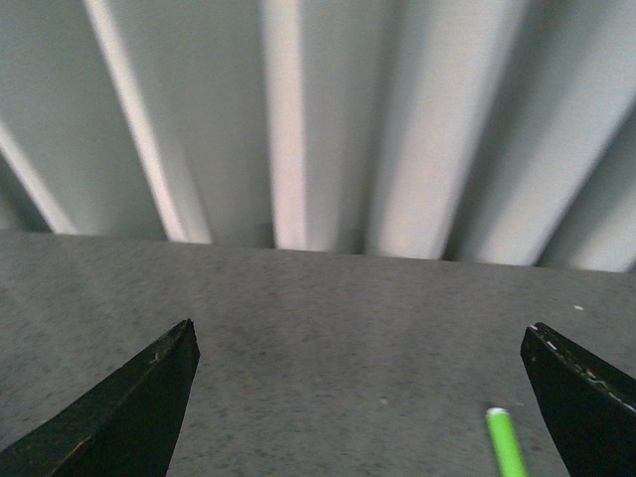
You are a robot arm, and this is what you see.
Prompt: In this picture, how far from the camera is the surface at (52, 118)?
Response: approx. 15.2 inches

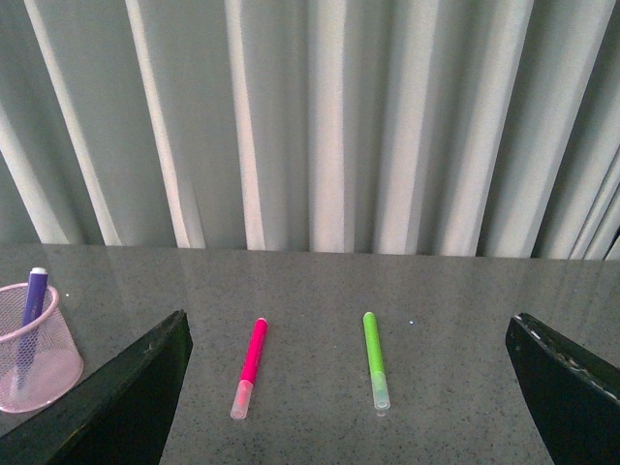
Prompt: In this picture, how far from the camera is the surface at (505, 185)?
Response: approx. 23.6 inches

